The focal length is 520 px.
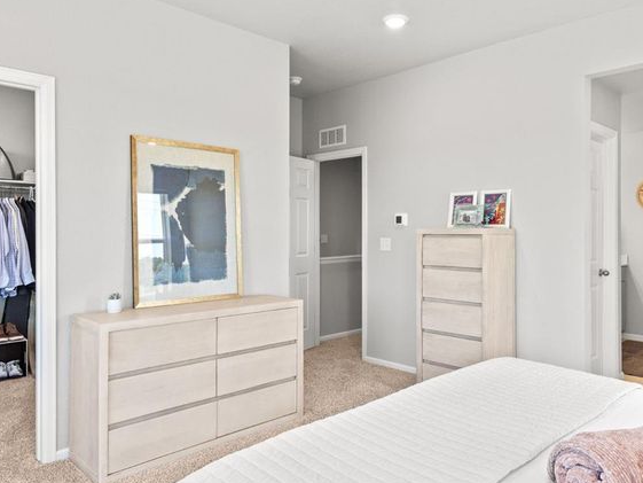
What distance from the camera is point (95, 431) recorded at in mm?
2577

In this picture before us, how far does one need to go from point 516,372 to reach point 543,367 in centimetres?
20

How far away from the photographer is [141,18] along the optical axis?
3124 mm

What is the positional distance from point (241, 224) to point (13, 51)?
1591 mm

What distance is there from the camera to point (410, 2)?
3.09 m

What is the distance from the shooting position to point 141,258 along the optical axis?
310cm

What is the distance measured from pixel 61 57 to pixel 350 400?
9.12 ft

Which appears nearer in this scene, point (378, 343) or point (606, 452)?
point (606, 452)

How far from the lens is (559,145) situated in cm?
346

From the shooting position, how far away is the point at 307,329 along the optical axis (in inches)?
210

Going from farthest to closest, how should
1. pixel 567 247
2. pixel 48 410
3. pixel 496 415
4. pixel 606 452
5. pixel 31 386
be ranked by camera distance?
pixel 31 386
pixel 567 247
pixel 48 410
pixel 496 415
pixel 606 452

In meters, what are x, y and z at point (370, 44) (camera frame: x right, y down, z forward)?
(0.37, -1.47, 3.80)

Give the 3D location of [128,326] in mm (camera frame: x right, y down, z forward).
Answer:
(-935, 412, 2610)

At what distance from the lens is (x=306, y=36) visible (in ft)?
12.0

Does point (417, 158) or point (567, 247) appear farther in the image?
point (417, 158)

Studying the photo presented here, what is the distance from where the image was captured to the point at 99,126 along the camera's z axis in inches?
117

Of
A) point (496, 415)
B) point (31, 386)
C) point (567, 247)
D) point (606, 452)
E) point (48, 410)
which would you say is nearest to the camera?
point (606, 452)

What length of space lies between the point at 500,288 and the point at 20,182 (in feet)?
12.4

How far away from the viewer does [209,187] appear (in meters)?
3.41

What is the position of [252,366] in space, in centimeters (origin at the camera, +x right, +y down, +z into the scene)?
(-40, 74, 312)

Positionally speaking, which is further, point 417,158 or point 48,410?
point 417,158

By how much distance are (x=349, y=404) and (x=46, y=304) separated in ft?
6.51

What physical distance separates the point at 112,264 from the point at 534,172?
2843mm
